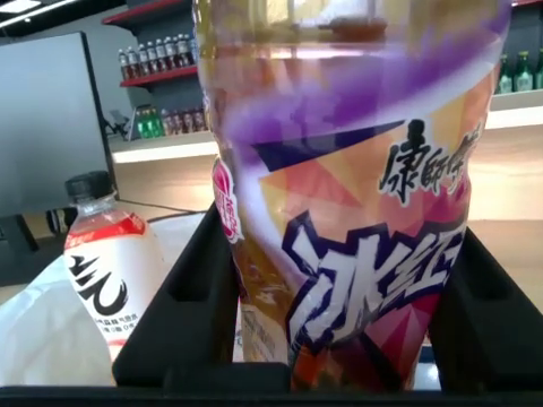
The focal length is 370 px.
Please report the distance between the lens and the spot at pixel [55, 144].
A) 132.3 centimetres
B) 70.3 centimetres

B

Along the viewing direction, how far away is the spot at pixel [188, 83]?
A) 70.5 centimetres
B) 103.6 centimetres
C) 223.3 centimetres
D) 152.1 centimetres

C

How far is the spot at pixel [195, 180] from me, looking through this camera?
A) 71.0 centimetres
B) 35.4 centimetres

A

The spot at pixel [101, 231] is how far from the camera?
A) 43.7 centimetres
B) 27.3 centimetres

B

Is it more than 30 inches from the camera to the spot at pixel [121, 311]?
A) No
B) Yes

A

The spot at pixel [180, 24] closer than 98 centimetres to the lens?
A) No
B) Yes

A

